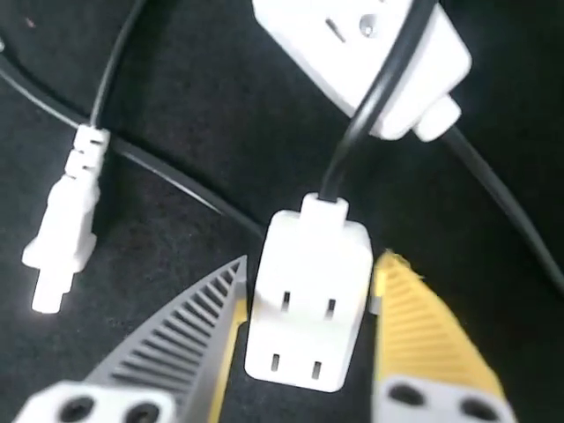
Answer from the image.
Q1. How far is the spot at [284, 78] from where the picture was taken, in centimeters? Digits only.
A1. 11.2

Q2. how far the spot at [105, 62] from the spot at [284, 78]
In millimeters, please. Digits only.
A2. 50

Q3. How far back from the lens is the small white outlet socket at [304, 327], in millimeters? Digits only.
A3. 105

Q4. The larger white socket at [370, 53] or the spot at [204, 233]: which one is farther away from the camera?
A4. spot at [204, 233]

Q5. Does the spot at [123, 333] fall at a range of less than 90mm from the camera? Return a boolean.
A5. False

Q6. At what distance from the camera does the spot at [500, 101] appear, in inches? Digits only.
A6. 4.5

